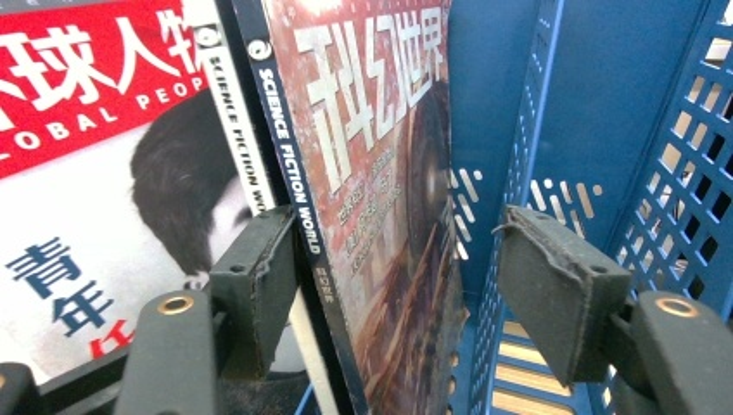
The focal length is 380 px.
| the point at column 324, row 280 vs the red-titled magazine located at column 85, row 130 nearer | point at column 324, row 280 |
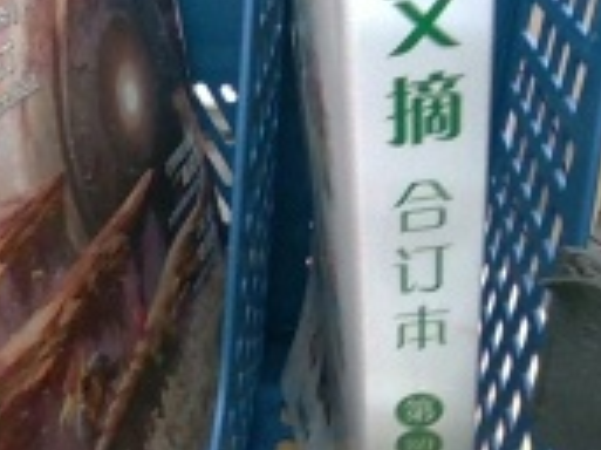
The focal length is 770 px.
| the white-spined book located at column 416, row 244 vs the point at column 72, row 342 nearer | white-spined book located at column 416, row 244 |
